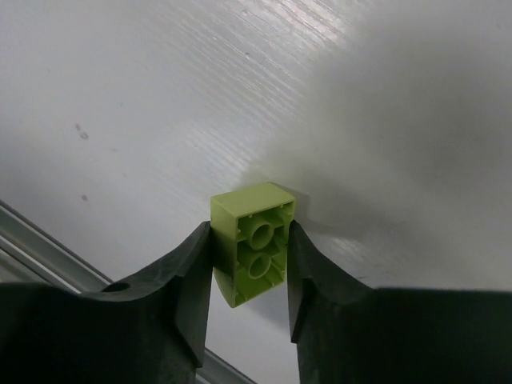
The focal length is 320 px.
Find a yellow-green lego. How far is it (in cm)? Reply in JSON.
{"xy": [253, 216], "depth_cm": 13.3}
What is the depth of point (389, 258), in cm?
14.7
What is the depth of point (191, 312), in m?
0.097
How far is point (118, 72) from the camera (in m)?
0.149
